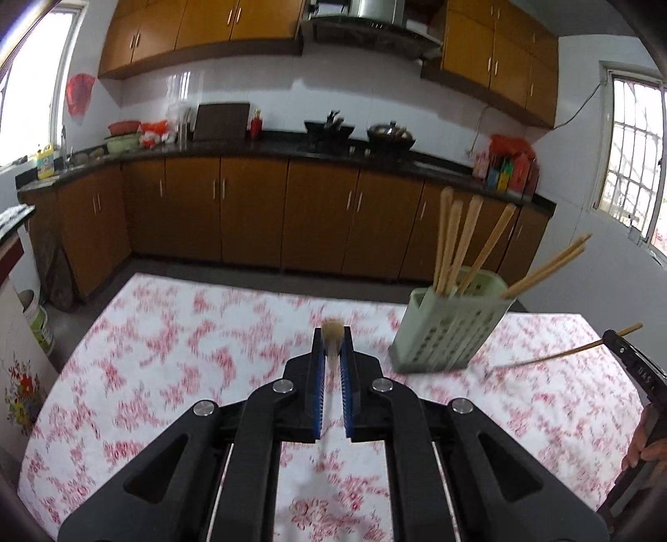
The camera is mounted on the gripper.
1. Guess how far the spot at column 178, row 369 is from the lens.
I'd say 27cm.
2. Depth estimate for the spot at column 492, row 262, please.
164cm.
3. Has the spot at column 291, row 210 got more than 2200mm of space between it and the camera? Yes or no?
No
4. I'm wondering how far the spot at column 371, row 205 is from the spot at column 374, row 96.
My estimate is 92cm.
